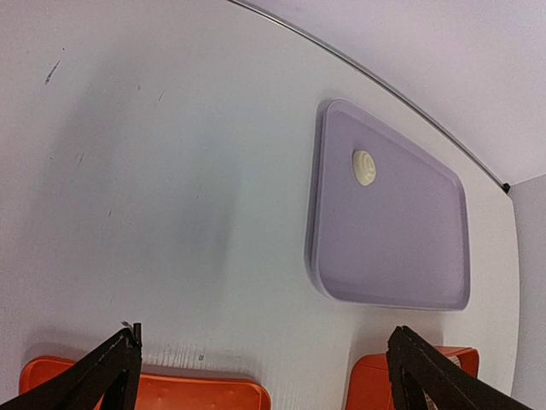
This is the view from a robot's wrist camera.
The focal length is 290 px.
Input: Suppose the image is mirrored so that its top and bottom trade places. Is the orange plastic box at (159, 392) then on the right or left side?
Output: Left
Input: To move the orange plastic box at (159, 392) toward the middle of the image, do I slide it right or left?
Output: Right
